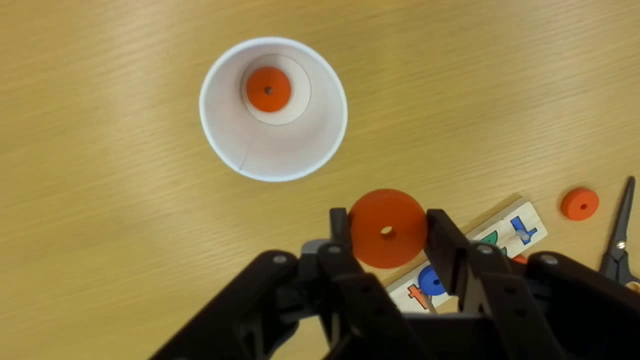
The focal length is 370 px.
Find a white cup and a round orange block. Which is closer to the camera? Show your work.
White cup: at (276, 145), depth ~ 28.8 cm
Round orange block: at (387, 219), depth ~ 16.0 cm
Compare the depths: 16.0 < 28.8
Closer: round orange block
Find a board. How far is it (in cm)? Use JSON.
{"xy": [514, 229], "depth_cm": 39.4}
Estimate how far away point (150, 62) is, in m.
0.30
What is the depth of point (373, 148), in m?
0.35
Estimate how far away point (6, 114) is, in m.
0.31
